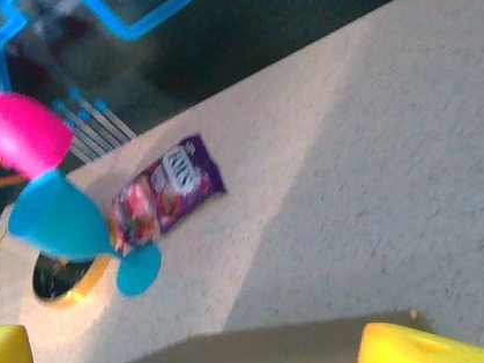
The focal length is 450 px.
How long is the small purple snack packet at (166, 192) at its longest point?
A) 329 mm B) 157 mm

B

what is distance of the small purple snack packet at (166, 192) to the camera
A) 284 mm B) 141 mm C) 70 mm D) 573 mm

D

